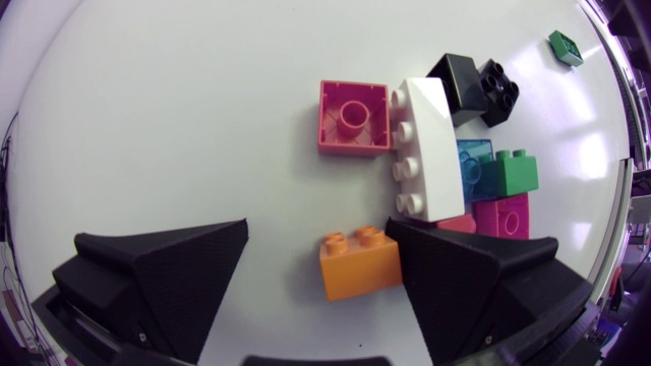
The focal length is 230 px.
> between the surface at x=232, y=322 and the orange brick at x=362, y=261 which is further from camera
surface at x=232, y=322
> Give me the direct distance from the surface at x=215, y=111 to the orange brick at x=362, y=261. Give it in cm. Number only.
11.2
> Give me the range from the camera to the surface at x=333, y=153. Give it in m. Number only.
0.113
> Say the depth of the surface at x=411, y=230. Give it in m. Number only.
0.085
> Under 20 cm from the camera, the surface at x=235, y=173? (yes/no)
yes
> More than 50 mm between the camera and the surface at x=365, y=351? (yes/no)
yes
